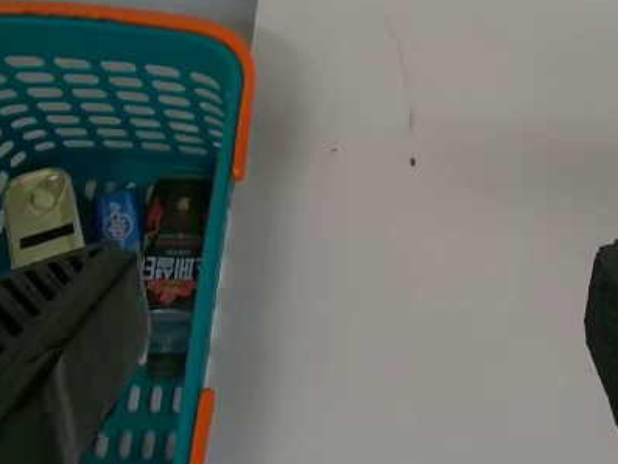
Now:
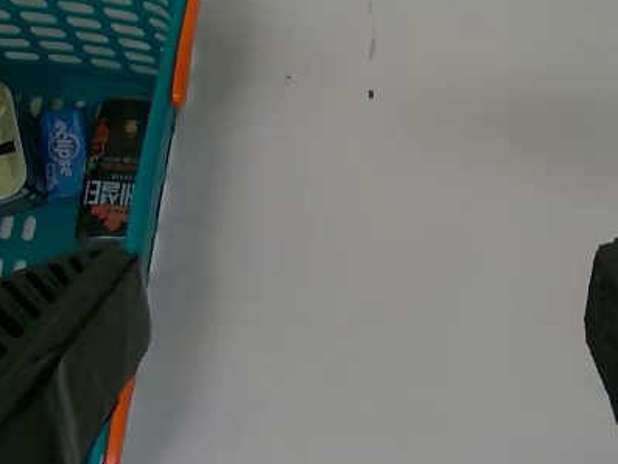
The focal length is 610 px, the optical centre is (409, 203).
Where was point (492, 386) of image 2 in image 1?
[549, 443]
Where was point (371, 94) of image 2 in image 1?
[412, 161]
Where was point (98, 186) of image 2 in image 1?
[153, 261]
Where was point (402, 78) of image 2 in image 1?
[440, 146]
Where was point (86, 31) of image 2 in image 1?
[140, 118]
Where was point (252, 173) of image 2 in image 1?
[304, 243]
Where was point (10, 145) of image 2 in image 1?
[69, 227]
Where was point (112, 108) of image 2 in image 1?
[164, 187]
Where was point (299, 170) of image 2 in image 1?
[348, 237]
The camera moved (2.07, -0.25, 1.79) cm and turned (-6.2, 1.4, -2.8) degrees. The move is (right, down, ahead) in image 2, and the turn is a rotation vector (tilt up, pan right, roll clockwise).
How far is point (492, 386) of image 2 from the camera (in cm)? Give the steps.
Match in image 1: (549, 443)
Lens distortion: small
Corrected for the turn = (549, 443) rotated by (6.2, -1.4, 2.8) degrees = (519, 374)
Parallax in x = 519 - 492 = 27 px
Pixels from centre = 519 - 409 = 110 px
Depth = (focal length · move right - pixels from centre · move ahead) / parallax = (610 · 2.07 - 110 · 1.79) / 27 = (1262.7 - 196.9) / 27 = 1065.8 / 27 = 39.5 cm
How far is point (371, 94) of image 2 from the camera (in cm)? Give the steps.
Match in image 1: (412, 161)
Lens distortion: small
Corrected for the turn = (412, 161) rotated by (6.2, -1.4, 2.8) degrees = (401, 94)
Parallax in x = 401 - 371 = 30 px
Pixels from centre = 401 - 409 = -8 px
Depth = (focal length · move right - pixels from centre · move ahead) / parallax = (610 · 2.07 - (-8) · 1.79) / 30 = (1262.7 - (-14.32)) / 30 = 1277.02 / 30 = 42.6 cm
